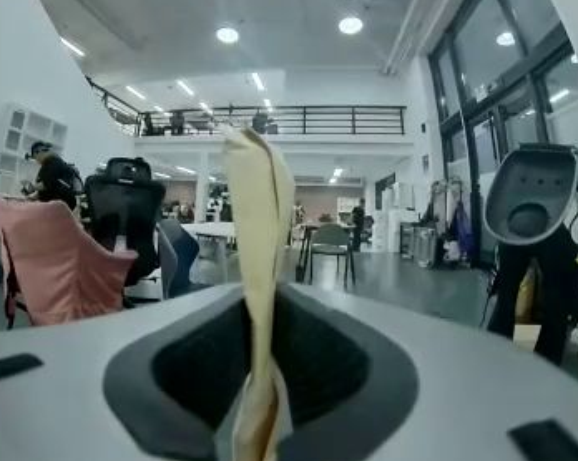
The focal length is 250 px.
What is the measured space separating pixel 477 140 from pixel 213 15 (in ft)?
20.839

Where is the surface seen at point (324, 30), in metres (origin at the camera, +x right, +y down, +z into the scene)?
(1.003, -4.839, 4.872)

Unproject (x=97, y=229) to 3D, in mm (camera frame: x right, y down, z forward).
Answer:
(-1239, 57, 1394)

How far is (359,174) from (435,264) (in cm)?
335.9

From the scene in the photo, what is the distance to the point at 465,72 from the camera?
3.399m

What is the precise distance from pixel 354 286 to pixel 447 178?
3.095 meters

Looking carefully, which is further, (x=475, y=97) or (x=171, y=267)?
(x=475, y=97)

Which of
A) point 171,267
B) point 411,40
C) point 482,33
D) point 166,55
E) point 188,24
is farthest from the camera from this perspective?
point 166,55

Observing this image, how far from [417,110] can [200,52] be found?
5.995 metres

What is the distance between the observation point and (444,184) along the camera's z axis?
410.6 cm

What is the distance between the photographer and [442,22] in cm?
321.9

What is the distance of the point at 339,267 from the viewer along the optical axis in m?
4.189

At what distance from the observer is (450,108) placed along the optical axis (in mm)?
4117

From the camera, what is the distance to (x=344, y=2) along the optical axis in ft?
13.014

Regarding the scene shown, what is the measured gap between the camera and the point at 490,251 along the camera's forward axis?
10.891 ft

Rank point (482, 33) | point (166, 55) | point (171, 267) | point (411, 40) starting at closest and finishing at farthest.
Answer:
point (171, 267) → point (482, 33) → point (411, 40) → point (166, 55)

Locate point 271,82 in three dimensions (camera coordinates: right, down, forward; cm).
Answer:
(-45.2, -418.0, 622.6)

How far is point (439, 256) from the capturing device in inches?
156.02

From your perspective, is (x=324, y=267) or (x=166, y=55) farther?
(x=166, y=55)

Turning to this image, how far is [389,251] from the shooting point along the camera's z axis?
5.731m

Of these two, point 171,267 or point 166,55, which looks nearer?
point 171,267

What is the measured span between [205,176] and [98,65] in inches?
221.30

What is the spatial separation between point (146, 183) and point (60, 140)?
2746 mm
